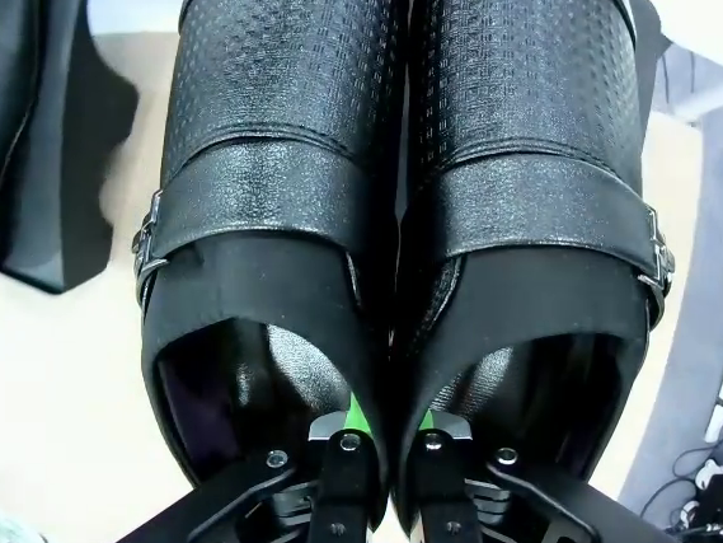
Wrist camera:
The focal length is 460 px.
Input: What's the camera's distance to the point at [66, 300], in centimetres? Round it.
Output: approximately 39 centimetres
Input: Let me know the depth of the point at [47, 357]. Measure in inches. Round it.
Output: approximately 16 inches
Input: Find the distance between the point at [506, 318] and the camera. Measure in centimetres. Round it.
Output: approximately 9 centimetres
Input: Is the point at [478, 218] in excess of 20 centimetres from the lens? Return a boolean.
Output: false
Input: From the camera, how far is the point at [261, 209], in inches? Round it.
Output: approximately 4 inches
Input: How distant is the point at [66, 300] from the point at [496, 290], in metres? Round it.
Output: approximately 0.44 metres
